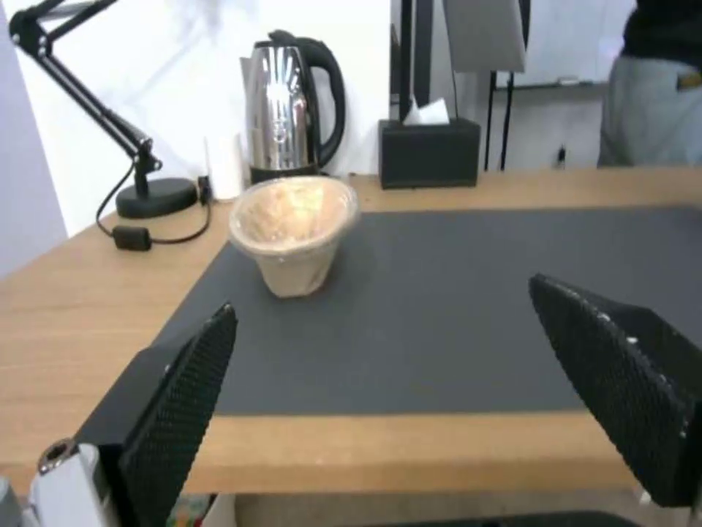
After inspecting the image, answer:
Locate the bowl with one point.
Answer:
[294, 234]

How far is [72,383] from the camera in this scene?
0.966ft

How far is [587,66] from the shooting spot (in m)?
2.453

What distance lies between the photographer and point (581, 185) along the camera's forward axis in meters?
0.726

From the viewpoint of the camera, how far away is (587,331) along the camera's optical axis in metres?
0.095

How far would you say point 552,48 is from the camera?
2434 mm

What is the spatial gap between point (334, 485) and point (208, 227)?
457 millimetres

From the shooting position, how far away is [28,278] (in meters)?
0.457

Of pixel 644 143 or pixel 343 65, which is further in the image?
pixel 644 143

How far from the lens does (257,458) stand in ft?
0.749

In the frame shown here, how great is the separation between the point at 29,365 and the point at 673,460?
426mm

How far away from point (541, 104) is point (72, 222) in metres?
2.863

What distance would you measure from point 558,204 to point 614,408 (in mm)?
623

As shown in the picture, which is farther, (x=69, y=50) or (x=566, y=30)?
(x=566, y=30)

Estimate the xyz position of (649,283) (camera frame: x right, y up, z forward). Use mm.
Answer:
(329, -11, 389)

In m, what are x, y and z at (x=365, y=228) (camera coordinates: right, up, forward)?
(0.024, 0.048, 0.556)

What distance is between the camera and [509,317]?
1.136 ft
